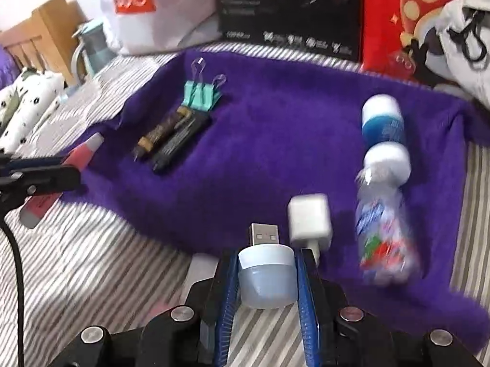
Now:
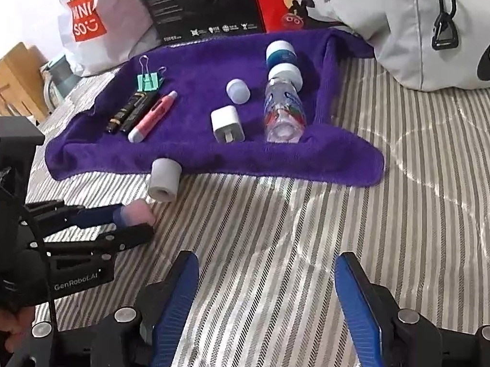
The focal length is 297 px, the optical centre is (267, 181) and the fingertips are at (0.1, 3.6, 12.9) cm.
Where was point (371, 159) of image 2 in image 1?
[482, 331]
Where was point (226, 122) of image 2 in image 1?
[314, 229]
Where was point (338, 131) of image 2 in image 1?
[465, 302]
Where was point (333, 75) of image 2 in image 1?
[456, 179]
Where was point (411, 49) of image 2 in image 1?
out of view
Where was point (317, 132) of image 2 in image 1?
[443, 298]
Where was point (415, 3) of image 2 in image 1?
out of view
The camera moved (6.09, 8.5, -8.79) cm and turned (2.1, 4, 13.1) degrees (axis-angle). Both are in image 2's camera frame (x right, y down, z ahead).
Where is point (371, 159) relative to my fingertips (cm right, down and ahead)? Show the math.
In image 1: (482, 331)
Lens distortion: too large to triangulate
Depth by eye ≈ 22.5 cm
Right of the camera ≈ 8.2 cm
Down from the camera ≈ -1.7 cm
Offset = (right, down, depth) − fingertips = (8.2, -1.7, 22.5) − (0.1, 3.6, 12.9) = (8.1, -5.3, 9.6) cm
Is that point where the fingertips would close? no
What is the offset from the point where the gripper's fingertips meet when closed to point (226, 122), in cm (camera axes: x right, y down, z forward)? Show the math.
In image 1: (314, 229)
Lens distortion: small
With the camera's turn undone = (314, 229) rotated by (-2.1, -4, -13.1) degrees = (304, 230)
Shift in y = 230 − 122 = 108 px
Pixels from centre = 230 − 181 = 49 px
Depth = (focal length × move down − pixels from centre × move ahead) ÷ shift = (297 × 8.5 − 49 × (-8.79)) ÷ 108 = (2524.5 − (-430.71)) ÷ 108 = 2955.21 ÷ 108 = 27.4 cm
Right of the camera ≈ -3.8 cm
Down from the camera ≈ -5.6 cm
Offset = (right, down, depth) − fingertips = (-3.8, -5.6, 27.4) − (0.1, 3.6, 12.9) = (-3.9, -9.2, 14.5) cm
Is that point where the fingertips would close? no
